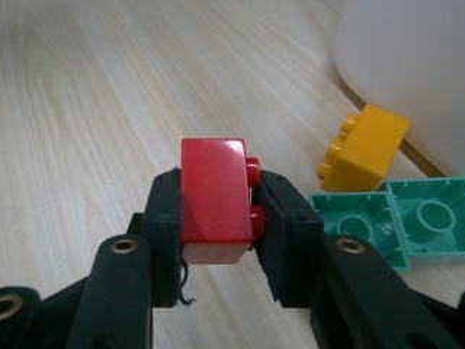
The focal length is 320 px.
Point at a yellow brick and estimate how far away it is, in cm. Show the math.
Location: (365, 147)
Opposite edges: (334, 140), (388, 165)
Size in pixels = √((388 - 334)² + (165 - 140)²) = 60 px
Physical size ≈ 2.3 cm
Distance = focal length × physical size / size in pixels = 320 × 2.3 / 60 = 12.3 cm
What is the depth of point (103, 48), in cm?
22.2
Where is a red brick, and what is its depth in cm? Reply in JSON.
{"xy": [215, 201], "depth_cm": 9.1}
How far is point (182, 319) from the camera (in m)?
0.13
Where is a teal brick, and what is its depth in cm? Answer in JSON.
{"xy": [406, 220], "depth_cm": 13.0}
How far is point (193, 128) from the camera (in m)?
0.18
